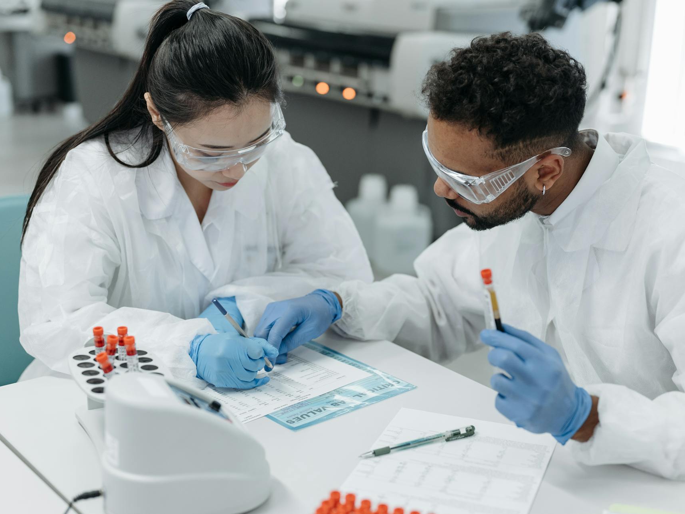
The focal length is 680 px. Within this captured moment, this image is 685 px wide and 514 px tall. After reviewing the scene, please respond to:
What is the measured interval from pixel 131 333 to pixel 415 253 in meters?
2.31

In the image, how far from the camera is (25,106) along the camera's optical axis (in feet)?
21.2

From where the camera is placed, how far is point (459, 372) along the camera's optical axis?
8.37 ft

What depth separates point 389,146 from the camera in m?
3.30

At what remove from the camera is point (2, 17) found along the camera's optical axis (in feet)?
18.6

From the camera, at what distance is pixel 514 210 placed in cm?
120

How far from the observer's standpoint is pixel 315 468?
97cm

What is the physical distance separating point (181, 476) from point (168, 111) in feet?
2.28

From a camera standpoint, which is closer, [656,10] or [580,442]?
[580,442]

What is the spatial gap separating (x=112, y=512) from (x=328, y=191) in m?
0.91

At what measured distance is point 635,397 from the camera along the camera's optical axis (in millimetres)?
963

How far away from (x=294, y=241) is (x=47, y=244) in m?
0.55

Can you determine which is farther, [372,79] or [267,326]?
[372,79]

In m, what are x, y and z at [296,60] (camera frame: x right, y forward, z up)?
(-0.23, 3.33, 0.96)

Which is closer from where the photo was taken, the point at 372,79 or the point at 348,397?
the point at 348,397

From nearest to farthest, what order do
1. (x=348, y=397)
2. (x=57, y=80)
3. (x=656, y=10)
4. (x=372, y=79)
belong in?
(x=348, y=397) < (x=656, y=10) < (x=372, y=79) < (x=57, y=80)

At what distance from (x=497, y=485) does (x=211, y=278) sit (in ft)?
2.51

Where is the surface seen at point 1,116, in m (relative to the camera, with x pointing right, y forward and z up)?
(-3.09, 6.19, 1.27)

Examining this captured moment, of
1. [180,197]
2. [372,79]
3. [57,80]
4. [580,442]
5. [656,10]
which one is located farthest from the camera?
[57,80]

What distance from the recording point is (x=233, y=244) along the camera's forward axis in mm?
1498

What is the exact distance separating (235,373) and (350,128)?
95.5 inches

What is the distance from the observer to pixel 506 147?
3.62 ft

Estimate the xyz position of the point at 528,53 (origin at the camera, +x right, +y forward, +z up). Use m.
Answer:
(0.30, 1.10, 0.33)
